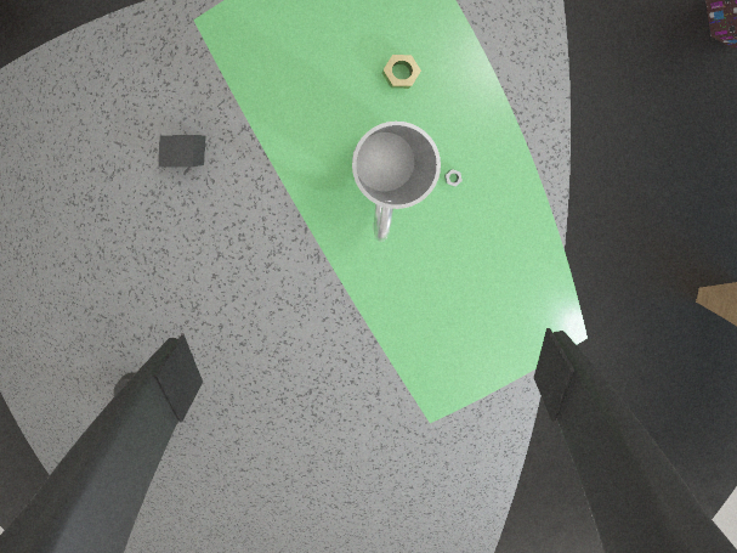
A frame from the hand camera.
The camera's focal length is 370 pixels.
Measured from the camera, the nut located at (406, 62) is 0.318 meters away.
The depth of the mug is 0.363 meters.
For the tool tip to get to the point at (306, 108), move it 0.074 meters left, 0.056 meters up and 0.304 meters forward.
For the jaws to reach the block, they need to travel 0.194 meters left, 0.031 meters up and 0.257 meters forward.
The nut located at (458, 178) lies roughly 0.313 meters from the fingertips.
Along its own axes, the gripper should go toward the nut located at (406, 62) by 0.025 meters right and 0.101 meters up.
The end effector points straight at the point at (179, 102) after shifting 0.214 meters left and 0.080 meters up.
